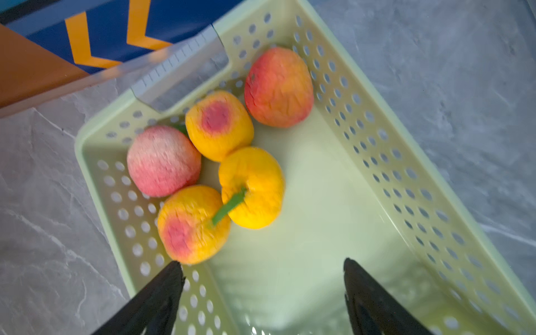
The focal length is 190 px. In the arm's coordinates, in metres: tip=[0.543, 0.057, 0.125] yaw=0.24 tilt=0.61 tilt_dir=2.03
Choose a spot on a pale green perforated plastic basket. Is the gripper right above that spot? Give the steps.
Pale green perforated plastic basket: at (373, 207)
Where the gripper would land: (278, 230)
Gap right in the image ≈ 0.093 m
Gap up in the image ≈ 0.024 m
Image right, in the arm's axes = (cos(yaw), sin(yaw)) = (cos(0.24), sin(0.24)) = (0.971, 0.238)
Image up, in the arm's axes = (-sin(yaw), cos(yaw)) = (-0.238, 0.971)
Move = gap right × image right + gap up × image up = 0.093 × (0.971, 0.238) + 0.024 × (-0.238, 0.971) = (0.085, 0.045) m
Goal = tip + move = (0.543, 0.057) + (0.085, 0.045) = (0.628, 0.102) m
Distance to move = √(0.085² + 0.045²) = 0.096 m
Lined up (within 0.02 m)? 0.096 ≥ 0.02, so no
